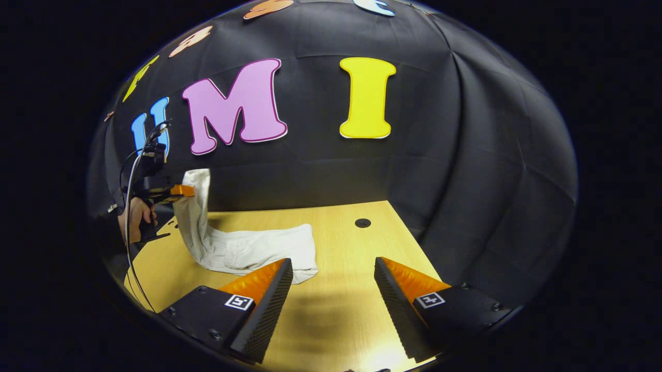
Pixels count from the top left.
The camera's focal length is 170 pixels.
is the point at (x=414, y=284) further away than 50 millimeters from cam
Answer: yep
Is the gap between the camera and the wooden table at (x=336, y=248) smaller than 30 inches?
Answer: yep
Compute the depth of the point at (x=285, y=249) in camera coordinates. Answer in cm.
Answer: approximately 42.2 centimeters
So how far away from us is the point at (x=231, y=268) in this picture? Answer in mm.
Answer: approximately 361 millimeters
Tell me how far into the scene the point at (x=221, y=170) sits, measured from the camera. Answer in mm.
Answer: approximately 502 millimeters
